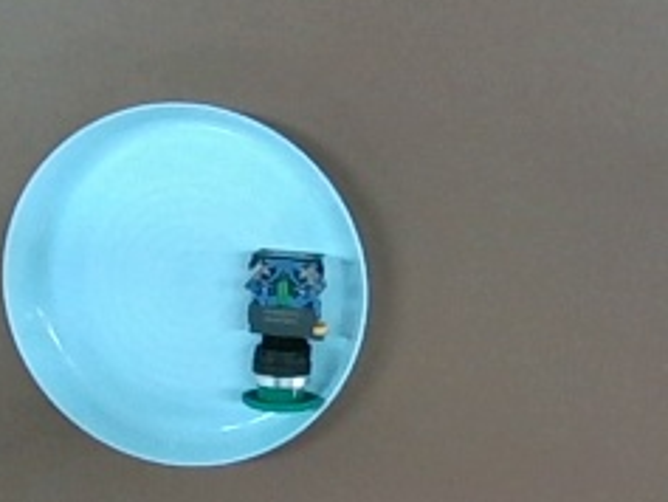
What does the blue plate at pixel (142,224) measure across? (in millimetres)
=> approx. 185 millimetres
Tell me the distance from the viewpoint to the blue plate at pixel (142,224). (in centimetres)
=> approx. 55.8 centimetres
